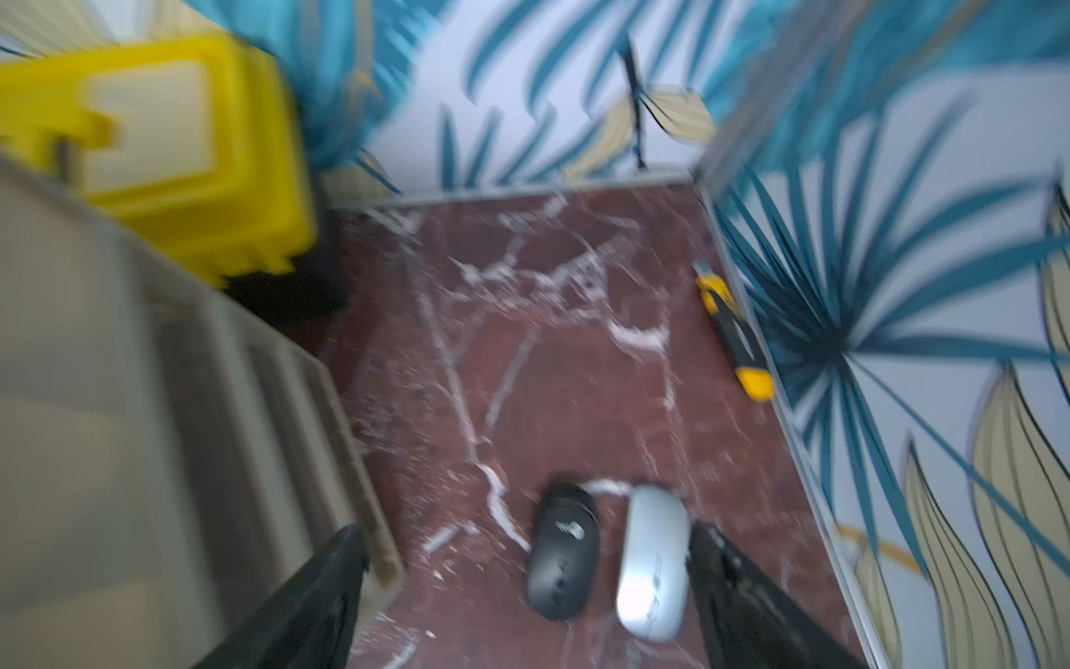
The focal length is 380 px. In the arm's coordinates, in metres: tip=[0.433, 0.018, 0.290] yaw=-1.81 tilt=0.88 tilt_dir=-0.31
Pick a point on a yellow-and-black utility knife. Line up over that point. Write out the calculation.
Yellow-and-black utility knife: pixel (736, 330)
Spot straight below the gripper: (502, 516)
Error right in the picture ≈ 0.249 m
Error up in the picture ≈ 0.173 m
Picture right, in the arm's axes = (cos(yaw), sin(yaw)) = (cos(-1.81), sin(-1.81)) = (-0.237, -0.972)
Picture up, in the arm's axes = (-sin(yaw), cos(yaw)) = (0.972, -0.237)
Move = error right · picture right + error up · picture up = 0.249 · (-0.237, -0.972) + 0.173 · (0.972, -0.237) = (0.109, -0.283) m
Goal = tip + move = (0.433, 0.018) + (0.109, -0.283) = (0.542, -0.265) m
Length of the move = √(0.109² + (-0.283)²) = 0.303 m
Lined up to begin with (within 0.02 m)? 0.303 ≥ 0.02, so no
